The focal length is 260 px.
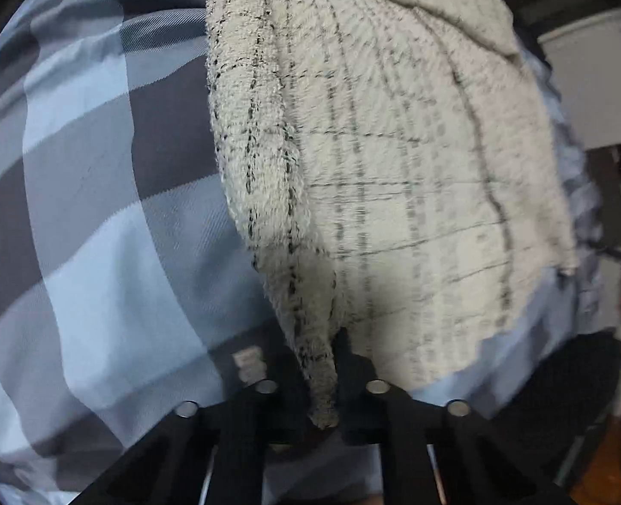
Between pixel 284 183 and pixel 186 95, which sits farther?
pixel 186 95

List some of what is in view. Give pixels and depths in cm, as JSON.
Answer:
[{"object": "cream garment", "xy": [403, 174], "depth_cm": 14.2}]

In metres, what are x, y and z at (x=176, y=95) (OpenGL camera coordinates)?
(-0.071, 0.083, -0.108)

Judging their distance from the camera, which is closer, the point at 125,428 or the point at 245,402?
the point at 245,402

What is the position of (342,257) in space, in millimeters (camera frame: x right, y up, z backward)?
(16, -3, -129)

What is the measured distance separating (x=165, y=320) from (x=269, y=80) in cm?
10.6

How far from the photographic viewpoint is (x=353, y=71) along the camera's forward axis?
0.423ft

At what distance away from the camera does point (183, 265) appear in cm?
10.8

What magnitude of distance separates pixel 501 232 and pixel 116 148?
269 mm

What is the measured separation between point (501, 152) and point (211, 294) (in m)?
0.261

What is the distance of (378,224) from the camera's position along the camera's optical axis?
0.136 metres

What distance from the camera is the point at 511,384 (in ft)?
0.661

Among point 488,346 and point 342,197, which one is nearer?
point 342,197

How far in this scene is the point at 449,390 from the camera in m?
0.159

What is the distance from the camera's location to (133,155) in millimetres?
100

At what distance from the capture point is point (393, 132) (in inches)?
5.48

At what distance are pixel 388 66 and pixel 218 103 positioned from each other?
130 mm

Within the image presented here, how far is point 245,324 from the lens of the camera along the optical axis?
0.118 meters
